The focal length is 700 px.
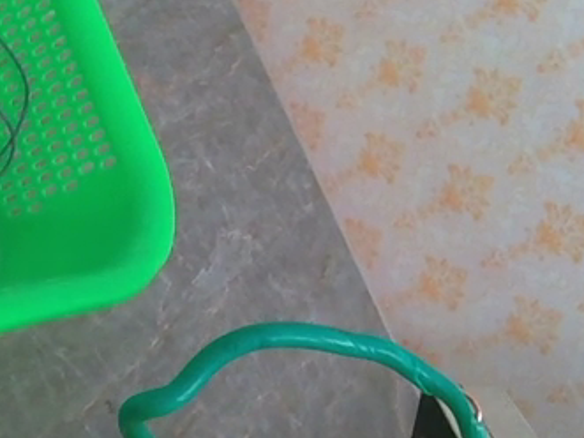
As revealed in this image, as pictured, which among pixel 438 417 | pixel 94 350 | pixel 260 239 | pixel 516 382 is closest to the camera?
pixel 438 417

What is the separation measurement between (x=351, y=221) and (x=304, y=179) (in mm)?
127

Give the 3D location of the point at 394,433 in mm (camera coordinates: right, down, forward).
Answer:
(84, 180, 591)

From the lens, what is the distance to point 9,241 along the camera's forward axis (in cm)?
33.0

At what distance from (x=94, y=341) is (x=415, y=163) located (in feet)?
1.47

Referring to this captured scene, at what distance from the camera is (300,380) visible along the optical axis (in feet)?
1.69

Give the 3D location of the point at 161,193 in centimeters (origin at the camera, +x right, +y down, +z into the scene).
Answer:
(-5.9, -1.2, 31.0)

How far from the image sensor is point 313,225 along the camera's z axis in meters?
0.64

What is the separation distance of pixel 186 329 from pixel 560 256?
396 mm

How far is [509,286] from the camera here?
70.0 centimetres

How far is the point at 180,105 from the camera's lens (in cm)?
54.5

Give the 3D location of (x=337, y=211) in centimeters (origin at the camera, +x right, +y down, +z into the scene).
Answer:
(4.8, -0.8, 77.5)

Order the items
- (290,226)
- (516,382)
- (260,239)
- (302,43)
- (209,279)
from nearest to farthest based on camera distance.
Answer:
1. (209,279)
2. (260,239)
3. (290,226)
4. (516,382)
5. (302,43)

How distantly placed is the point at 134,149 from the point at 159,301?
0.454 ft

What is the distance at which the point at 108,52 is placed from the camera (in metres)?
0.32

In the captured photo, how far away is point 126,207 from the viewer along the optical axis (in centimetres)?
30.7

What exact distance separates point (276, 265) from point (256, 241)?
0.086 feet

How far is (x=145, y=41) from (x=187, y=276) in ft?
0.66

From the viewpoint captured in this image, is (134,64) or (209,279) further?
(134,64)

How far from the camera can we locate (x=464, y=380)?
0.73m

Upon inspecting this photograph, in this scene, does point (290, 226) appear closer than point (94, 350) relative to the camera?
No

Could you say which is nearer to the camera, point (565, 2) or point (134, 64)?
point (134, 64)

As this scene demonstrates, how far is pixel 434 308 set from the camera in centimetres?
73.4
